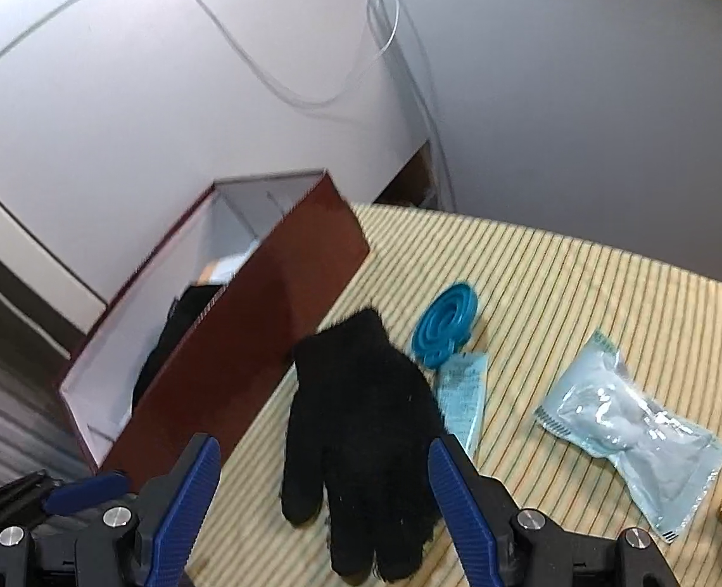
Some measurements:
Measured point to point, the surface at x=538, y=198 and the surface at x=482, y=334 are 20.4 inches apart.
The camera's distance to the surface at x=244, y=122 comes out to 17.3 inches.
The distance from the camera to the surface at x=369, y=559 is 7.7 inches.
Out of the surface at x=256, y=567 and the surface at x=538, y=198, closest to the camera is the surface at x=256, y=567.
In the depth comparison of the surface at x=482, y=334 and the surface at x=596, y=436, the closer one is the surface at x=596, y=436.
